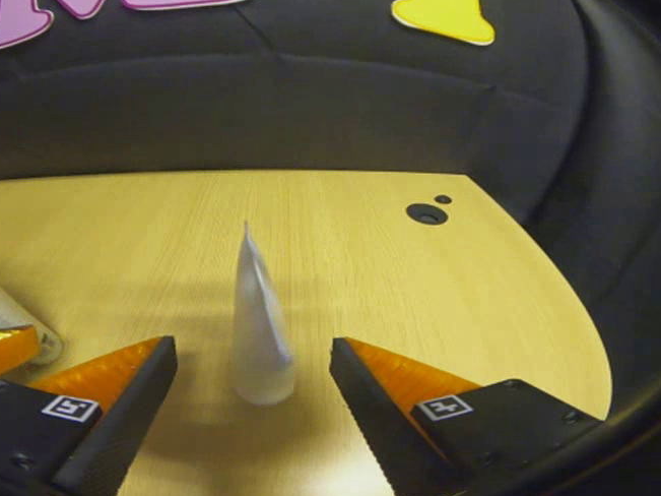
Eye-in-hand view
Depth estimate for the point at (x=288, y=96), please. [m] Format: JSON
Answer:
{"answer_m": 0.359}
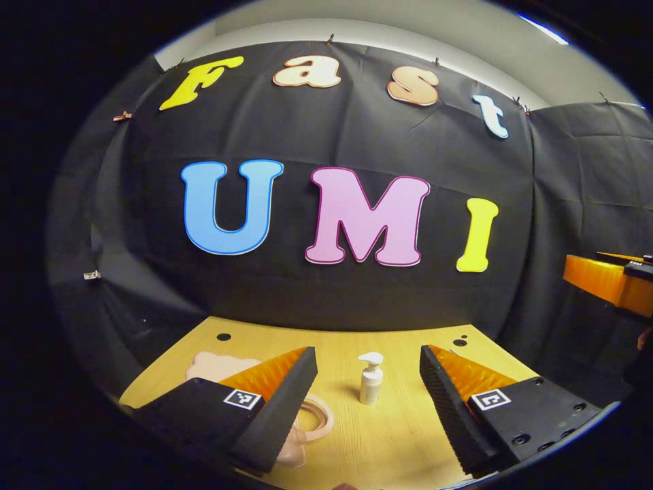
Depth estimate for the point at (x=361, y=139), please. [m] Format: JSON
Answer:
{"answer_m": 0.590}
